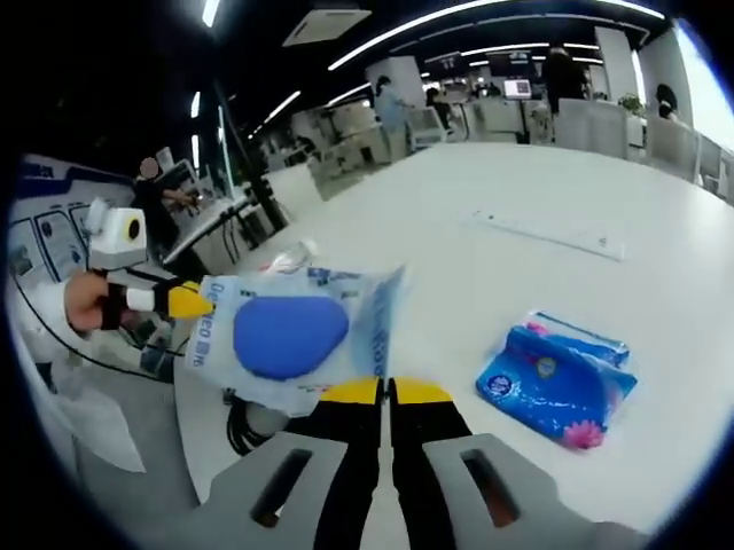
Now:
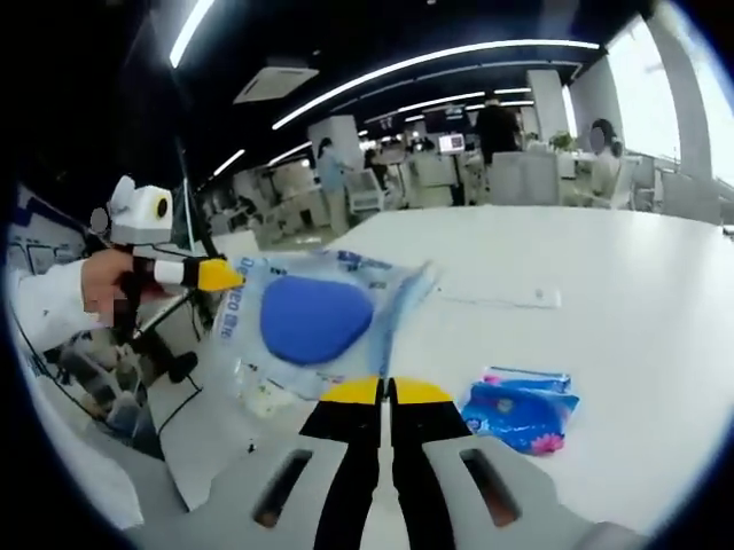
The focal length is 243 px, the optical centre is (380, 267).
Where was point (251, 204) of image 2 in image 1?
[310, 143]
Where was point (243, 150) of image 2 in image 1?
[299, 92]
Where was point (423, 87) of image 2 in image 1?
[485, 33]
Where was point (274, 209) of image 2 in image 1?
[333, 146]
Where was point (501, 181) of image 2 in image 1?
[568, 131]
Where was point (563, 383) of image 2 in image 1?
[619, 355]
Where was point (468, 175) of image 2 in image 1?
[534, 125]
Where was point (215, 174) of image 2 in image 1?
[270, 117]
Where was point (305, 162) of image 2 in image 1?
[366, 102]
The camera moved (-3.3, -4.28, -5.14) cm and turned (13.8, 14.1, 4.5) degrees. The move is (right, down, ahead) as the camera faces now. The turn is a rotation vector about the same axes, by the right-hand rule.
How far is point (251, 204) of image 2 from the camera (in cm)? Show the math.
In image 1: (310, 143)
Lens distortion: too large to triangulate
Depth by eye: about 457.2 cm
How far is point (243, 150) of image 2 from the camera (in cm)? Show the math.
In image 1: (299, 92)
Lens distortion: too large to triangulate
Depth by eye: about 428.6 cm
